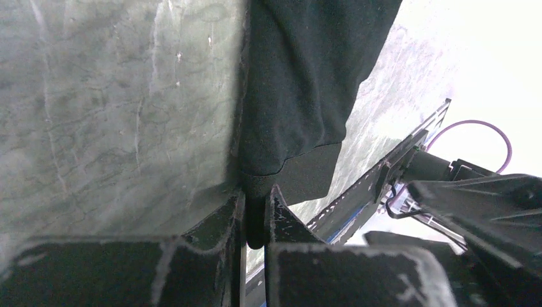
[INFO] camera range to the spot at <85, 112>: 3.1 inches
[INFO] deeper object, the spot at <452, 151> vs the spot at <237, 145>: the spot at <452, 151>
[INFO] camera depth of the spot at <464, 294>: 6.3 inches
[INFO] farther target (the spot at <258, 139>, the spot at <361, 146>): the spot at <361, 146>
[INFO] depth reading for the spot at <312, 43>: 5.1 inches
